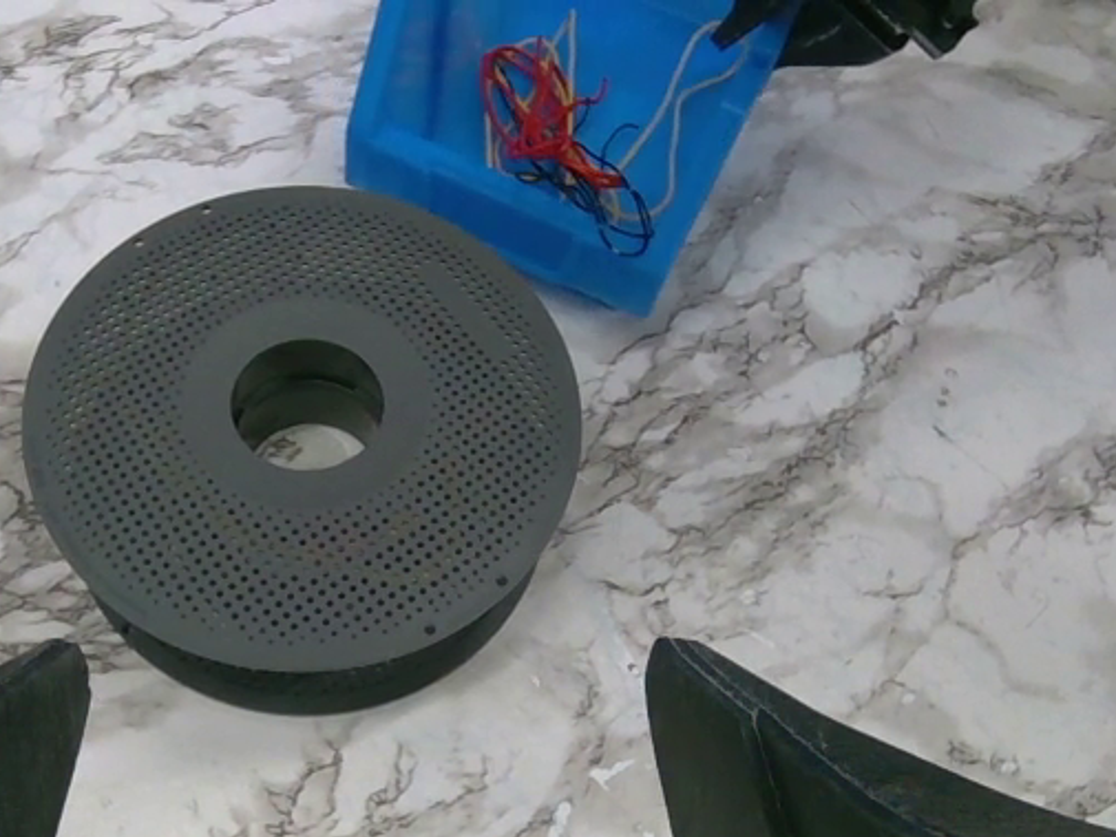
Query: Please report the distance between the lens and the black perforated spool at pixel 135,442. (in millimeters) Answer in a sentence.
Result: Seen from the camera, the black perforated spool at pixel 135,442 lies at a depth of 333 millimeters.
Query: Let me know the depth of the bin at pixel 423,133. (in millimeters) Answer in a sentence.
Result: From the viewpoint of this photo, the bin at pixel 423,133 is 433 millimeters away.
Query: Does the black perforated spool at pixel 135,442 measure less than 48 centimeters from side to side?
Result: yep
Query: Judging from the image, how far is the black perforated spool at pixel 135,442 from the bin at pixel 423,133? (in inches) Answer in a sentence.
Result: The real-world distance between the black perforated spool at pixel 135,442 and the bin at pixel 423,133 is approximately 8 inches.
